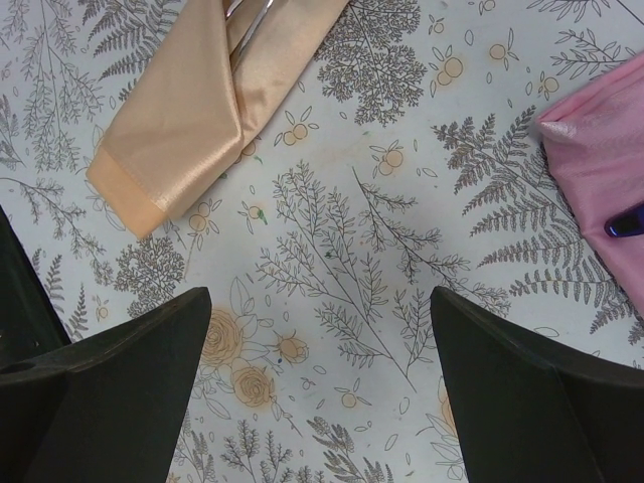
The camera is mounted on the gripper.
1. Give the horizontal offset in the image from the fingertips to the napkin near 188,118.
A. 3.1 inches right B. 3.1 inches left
B
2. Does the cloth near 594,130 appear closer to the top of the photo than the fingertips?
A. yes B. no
A
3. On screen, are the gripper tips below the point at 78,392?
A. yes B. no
B
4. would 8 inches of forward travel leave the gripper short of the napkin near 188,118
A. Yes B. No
B
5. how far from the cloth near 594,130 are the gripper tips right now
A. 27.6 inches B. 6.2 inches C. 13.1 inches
B
